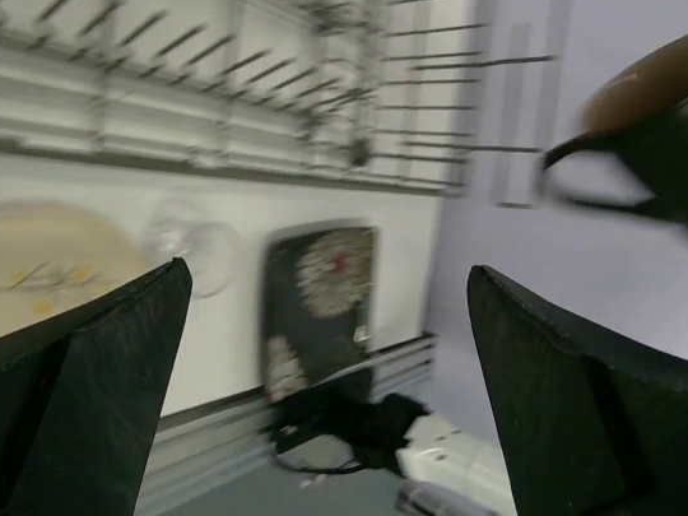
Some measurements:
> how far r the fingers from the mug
That's about 143 mm.
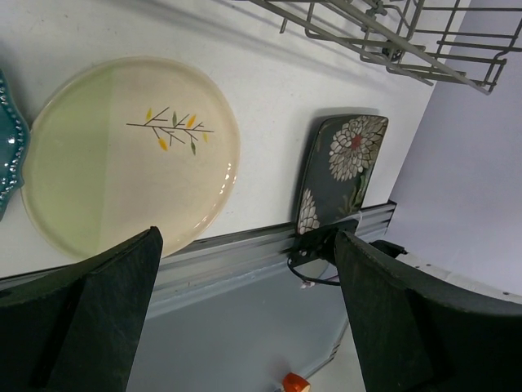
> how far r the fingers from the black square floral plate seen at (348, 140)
That's about 418 mm.
